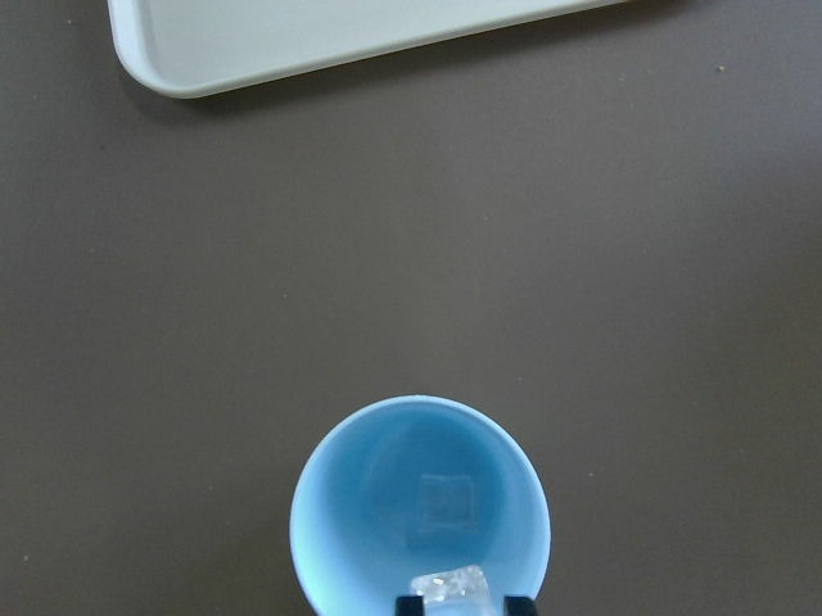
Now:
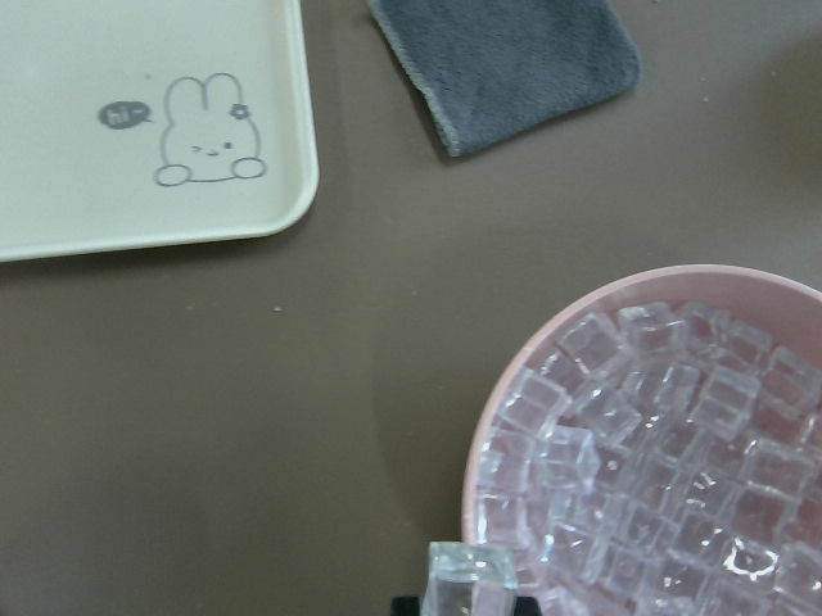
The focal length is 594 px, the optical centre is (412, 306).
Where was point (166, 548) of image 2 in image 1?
[651, 342]
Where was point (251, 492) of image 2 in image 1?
[736, 270]
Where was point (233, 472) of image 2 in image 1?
[710, 251]
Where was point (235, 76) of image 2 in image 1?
out of view
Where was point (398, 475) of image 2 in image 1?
out of view
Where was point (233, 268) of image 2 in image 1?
[662, 30]
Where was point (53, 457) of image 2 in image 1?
[501, 255]
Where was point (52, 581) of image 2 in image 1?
[527, 392]
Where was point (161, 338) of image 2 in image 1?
[597, 113]
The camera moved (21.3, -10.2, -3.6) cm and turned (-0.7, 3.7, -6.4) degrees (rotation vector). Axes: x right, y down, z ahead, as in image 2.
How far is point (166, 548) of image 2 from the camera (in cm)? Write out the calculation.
Match in image 1: (651, 342)
Lens distortion: small
Without the rotation = (651, 342) rotated by (0.7, -3.7, 6.4) degrees = (602, 358)
Disparity in x = 602 - 166 = 436 px
Pixels from centre = 602 - 412 = 190 px
Depth = (focal length × move right - pixels from centre × move ahead) / disparity = (594 × 21.3 - 190 × (-3.6)) / 436 = (12652.2 - (-684)) / 436 = 13336.2 / 436 = 30.6 cm
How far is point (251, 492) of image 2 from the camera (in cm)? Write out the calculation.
Match in image 1: (736, 270)
Lens distortion: small
Without the rotation = (736, 270) rotated by (0.7, -3.7, 6.4) degrees = (690, 297)
Disparity in x = 690 - 251 = 439 px
Pixels from centre = 690 - 412 = 278 px
Depth = (focal length × move right - pixels from centre × move ahead) / disparity = (594 × 21.3 - 278 × (-3.6)) / 439 = (12652.2 - (-1000.8)) / 439 = 13653 / 439 = 31.1 cm
